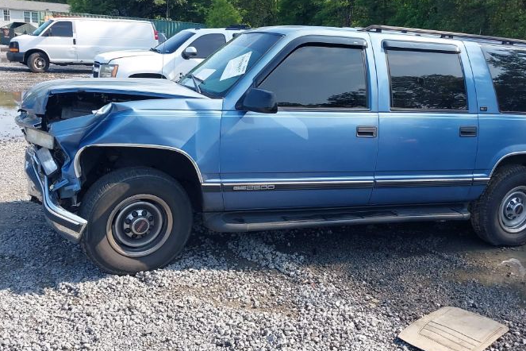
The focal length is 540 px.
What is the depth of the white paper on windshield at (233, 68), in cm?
477.1
